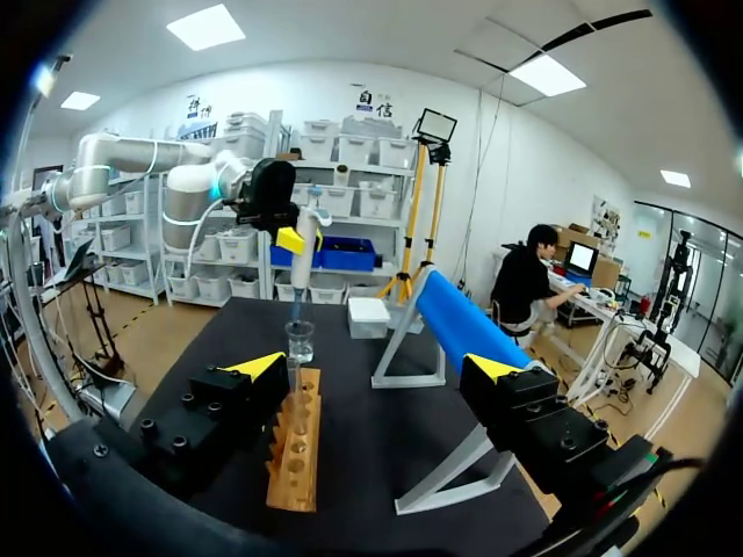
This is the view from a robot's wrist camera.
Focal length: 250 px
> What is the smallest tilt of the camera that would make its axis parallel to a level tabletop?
20 deg
